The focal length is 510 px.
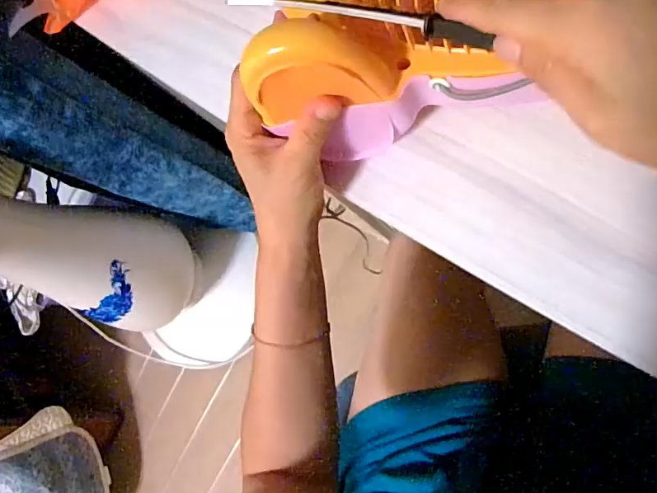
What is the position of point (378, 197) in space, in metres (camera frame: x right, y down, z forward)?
(0.033, -0.033, 0.335)

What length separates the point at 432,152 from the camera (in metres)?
0.332

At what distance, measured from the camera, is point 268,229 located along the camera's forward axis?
1.072 ft

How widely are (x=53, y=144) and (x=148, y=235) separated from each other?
41.3 centimetres

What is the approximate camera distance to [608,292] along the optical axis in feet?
0.898

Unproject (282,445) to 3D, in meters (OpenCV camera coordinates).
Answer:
(-0.042, 0.153, 0.373)

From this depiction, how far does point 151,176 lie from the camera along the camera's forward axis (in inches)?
32.68

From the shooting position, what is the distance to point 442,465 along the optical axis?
48.7 cm

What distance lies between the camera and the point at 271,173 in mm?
300

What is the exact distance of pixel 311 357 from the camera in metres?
0.360

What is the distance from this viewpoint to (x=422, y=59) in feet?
0.857

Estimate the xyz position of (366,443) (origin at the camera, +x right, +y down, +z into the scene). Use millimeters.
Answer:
(35, 226, 550)

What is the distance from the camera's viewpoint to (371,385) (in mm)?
581
